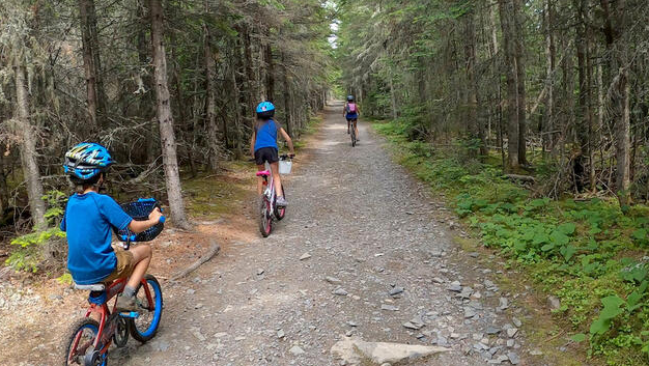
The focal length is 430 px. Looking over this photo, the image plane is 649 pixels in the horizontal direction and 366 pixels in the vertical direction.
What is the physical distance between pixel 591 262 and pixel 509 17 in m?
8.18

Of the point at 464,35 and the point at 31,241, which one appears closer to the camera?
the point at 31,241

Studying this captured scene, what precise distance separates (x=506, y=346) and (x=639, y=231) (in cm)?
285

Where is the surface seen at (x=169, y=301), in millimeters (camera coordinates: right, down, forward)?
(-1956, 1490, 5346)

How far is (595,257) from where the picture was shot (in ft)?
16.3

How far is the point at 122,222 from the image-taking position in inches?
140

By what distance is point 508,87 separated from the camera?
11.4 meters

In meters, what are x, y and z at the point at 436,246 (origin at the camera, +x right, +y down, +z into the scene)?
(1.75, 0.99, 6.74)

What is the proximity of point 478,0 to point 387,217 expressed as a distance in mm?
6945

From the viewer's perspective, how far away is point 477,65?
12.9 m

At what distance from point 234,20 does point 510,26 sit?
6937 millimetres

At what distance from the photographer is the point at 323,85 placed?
3694 centimetres

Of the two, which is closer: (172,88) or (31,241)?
(31,241)

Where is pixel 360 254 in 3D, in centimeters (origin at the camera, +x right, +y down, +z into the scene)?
(54, 110, 659)

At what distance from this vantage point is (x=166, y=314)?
16.4 ft

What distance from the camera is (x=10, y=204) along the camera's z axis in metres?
7.51

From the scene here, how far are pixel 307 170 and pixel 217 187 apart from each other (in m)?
4.02

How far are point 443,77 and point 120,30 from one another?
1141cm

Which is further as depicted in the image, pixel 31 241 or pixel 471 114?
pixel 471 114

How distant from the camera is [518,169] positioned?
476 inches

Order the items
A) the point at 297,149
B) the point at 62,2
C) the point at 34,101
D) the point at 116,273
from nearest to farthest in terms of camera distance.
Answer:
the point at 116,273
the point at 34,101
the point at 62,2
the point at 297,149

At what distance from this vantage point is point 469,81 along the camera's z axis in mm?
14457

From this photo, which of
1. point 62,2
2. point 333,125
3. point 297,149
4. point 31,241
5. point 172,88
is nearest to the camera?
point 31,241
